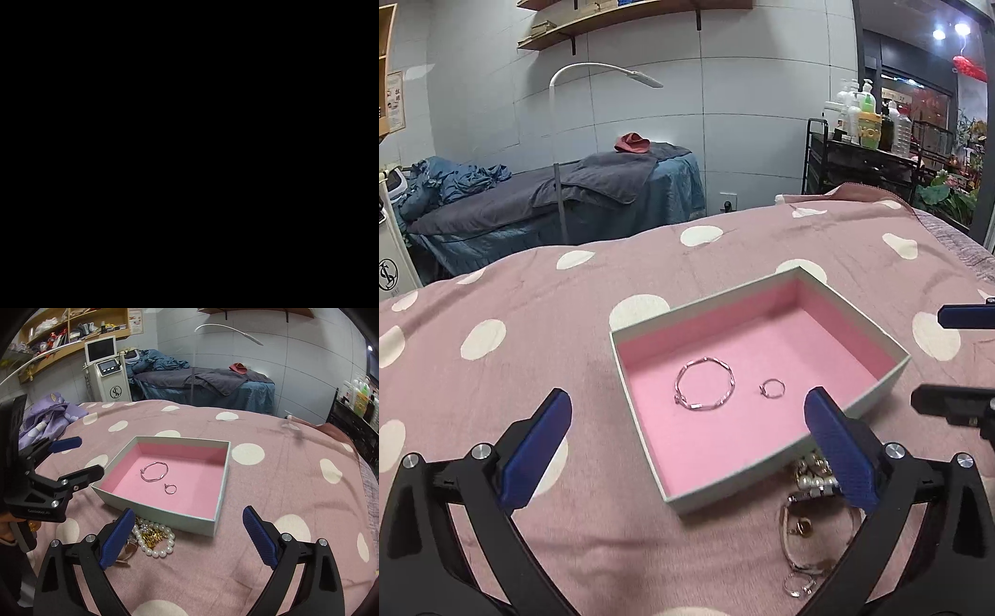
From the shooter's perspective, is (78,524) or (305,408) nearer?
(78,524)

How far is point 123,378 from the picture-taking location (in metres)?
1.171

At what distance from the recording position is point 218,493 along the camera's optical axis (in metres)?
0.221

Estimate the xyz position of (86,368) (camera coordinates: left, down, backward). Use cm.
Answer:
(102.6, -98.6, -90.4)

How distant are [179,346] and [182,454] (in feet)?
7.377

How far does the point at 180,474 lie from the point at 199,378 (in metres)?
0.779

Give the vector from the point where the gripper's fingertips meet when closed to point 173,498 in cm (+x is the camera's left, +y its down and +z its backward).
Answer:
(2.7, 1.2, -9.7)

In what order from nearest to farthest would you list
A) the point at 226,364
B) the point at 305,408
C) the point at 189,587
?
the point at 189,587, the point at 305,408, the point at 226,364

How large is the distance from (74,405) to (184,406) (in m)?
0.548

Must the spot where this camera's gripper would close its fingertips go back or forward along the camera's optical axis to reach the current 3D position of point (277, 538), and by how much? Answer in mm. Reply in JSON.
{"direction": "back", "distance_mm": 62}

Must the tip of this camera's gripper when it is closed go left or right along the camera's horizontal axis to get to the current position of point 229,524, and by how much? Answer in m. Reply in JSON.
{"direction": "right", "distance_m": 0.053}

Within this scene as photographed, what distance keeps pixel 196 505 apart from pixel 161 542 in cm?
7.4

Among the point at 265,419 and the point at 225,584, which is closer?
the point at 225,584

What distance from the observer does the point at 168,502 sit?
22.1 cm

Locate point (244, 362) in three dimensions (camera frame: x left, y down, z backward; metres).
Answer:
(-0.548, -1.043, -1.090)

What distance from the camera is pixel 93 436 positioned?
15.58 inches

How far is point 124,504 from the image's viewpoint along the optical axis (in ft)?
0.607

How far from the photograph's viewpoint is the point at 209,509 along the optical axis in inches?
8.01

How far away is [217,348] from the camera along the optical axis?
1219 mm

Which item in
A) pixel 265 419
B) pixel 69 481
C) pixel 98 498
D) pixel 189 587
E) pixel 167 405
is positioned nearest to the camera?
pixel 69 481

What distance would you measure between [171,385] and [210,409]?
0.790 metres

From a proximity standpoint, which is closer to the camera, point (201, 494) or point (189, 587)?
point (189, 587)

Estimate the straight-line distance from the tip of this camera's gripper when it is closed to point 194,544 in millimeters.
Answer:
70

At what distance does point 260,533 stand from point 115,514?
0.215 m

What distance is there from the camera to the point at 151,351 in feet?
4.512

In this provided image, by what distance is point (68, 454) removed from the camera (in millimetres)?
335

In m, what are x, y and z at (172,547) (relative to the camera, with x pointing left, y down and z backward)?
(0.021, 0.102, -0.164)
